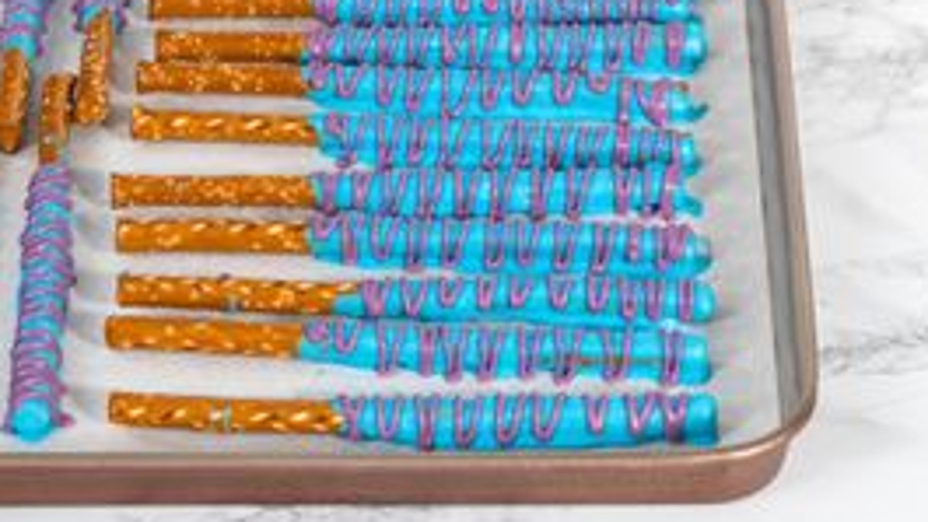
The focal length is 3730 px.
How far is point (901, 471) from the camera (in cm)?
117.0
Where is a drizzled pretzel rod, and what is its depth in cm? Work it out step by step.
Position in the image: (442, 418)
Edges: (106, 411), (716, 425)
Span in pixels = sqrt((716 - 106)^2 + (425 - 411)^2) = 610 px
Physical span ≈ 19.1 cm
Distance from the camera = focal length * physical span / span in pixels = 3730 * 19.1 / 610 = 116.8 cm
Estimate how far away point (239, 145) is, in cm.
126.6
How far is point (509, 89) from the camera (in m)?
1.279
